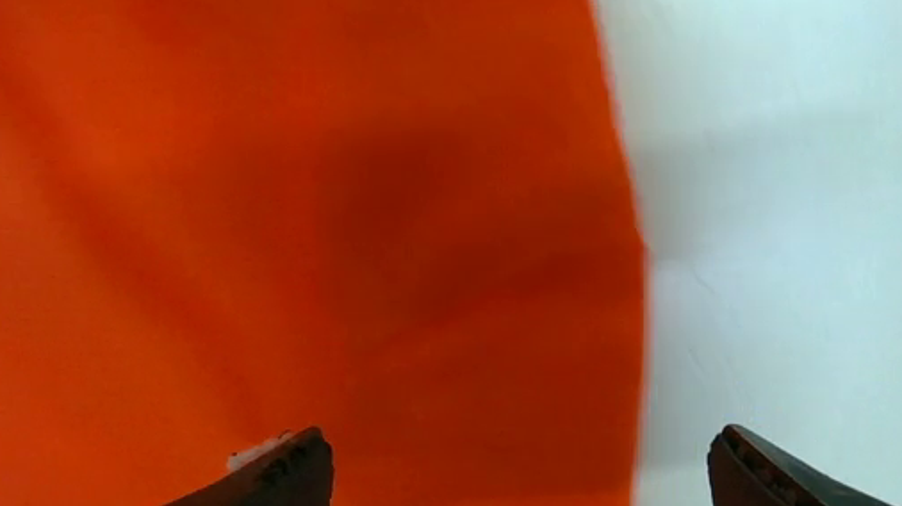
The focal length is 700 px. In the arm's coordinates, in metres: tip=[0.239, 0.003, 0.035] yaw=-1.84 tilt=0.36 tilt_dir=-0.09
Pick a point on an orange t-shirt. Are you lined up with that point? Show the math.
Orange t-shirt: pixel (287, 171)
Where the gripper would land: (523, 328)
Error right in the image ≈ -0.059 m
Error up in the image ≈ 0.044 m
Image right, in the arm's axes = (cos(yaw), sin(yaw)) = (cos(-1.84), sin(-1.84)) = (-0.266, -0.964)
Image up, in the arm's axes = (-sin(yaw), cos(yaw)) = (0.964, -0.266)
Move = error right * image right + error up * image up = -0.059 * (-0.266, -0.964) + 0.044 * (0.964, -0.266) = (0.058, 0.045) m
New position = tip + move = (0.239, 0.003) + (0.058, 0.045) = (0.297, 0.048) m
Length of the move = sqrt(0.058^2 + 0.045^2) = 0.073 m
Lined up (within 0.02 m)? 0.073 >= 0.02, so no
